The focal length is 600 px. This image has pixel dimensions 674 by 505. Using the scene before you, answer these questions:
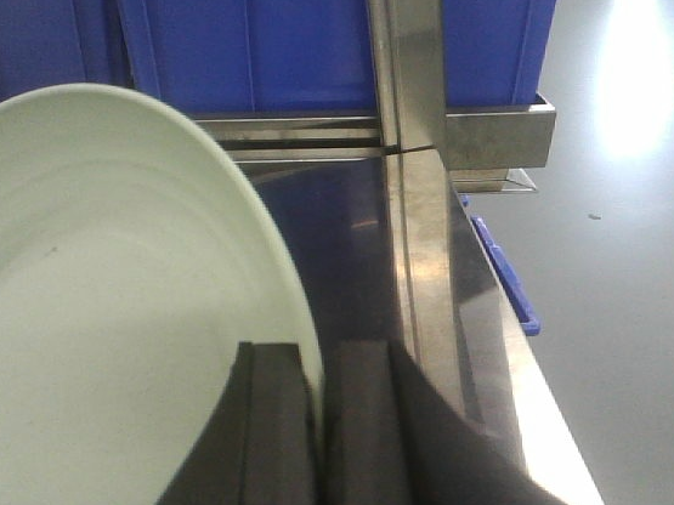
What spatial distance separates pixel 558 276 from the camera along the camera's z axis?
158.6 cm

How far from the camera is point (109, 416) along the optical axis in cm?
17.9

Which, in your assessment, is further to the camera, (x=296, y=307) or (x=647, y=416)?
(x=647, y=416)

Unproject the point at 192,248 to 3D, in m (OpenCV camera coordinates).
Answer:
(-0.038, -0.001, 0.159)

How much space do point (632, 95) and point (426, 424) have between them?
8.982 feet

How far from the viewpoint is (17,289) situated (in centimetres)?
18.5

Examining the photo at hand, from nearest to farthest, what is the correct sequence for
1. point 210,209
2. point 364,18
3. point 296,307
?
1. point 296,307
2. point 210,209
3. point 364,18

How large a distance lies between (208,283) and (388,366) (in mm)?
70

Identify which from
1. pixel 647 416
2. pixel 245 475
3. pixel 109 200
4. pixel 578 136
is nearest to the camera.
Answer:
pixel 245 475

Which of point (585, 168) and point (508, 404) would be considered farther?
point (585, 168)

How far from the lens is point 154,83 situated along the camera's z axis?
2.151ft

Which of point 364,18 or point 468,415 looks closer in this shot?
point 468,415

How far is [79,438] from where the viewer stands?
0.18 metres

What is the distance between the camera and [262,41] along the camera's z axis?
2.097 feet

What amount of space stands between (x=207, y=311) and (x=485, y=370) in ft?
0.80

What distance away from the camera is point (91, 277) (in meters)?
0.18

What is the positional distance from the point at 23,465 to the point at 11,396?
0.02 meters

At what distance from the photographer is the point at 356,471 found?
0.08 metres

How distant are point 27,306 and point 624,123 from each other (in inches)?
95.84

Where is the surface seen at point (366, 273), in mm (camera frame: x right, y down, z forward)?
(22, 16, 458)

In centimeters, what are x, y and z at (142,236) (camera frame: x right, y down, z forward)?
(-5.5, -0.5, 16.8)

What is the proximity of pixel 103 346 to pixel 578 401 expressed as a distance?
1248 mm

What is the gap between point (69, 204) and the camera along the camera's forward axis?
17.5cm
